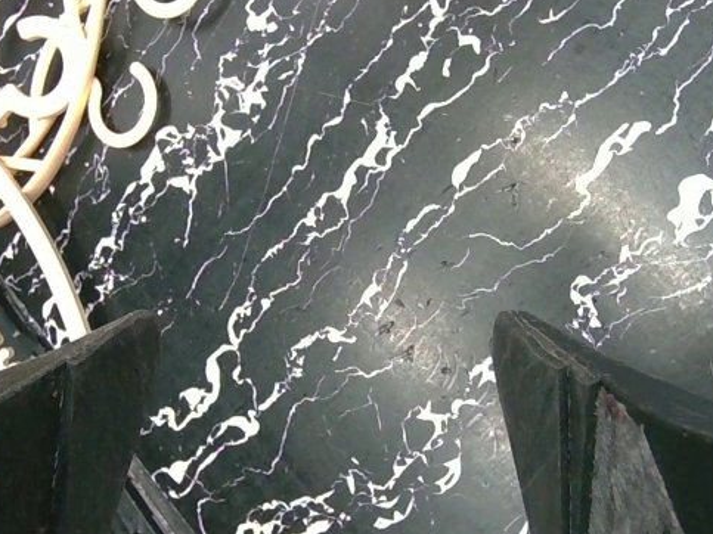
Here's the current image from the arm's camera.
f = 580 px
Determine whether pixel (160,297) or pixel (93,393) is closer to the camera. pixel (93,393)
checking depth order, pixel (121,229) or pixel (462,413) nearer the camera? pixel (462,413)
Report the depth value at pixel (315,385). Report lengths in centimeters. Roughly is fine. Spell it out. forty-one centimetres
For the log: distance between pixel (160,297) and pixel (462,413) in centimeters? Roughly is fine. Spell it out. twenty-four centimetres
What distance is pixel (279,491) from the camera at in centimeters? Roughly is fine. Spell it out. forty-two centimetres
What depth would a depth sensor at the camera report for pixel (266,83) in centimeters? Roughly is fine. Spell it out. forty centimetres
